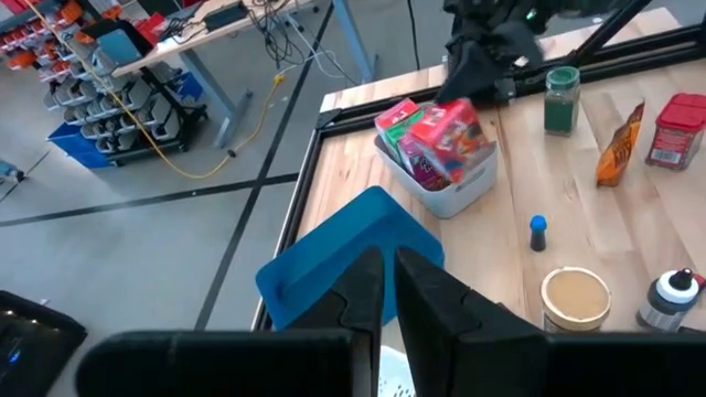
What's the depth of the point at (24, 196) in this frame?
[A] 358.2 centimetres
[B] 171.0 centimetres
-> [A]
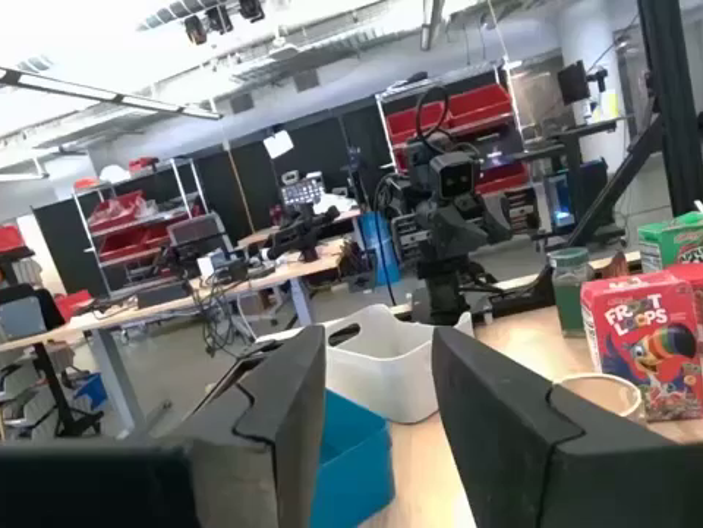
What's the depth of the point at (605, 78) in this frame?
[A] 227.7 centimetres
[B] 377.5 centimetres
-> [B]
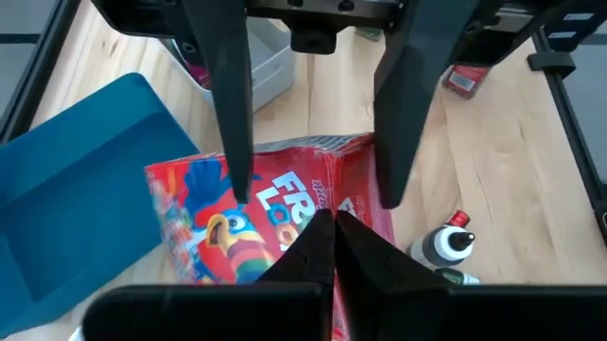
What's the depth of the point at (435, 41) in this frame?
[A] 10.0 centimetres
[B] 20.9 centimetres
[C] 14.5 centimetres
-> [A]
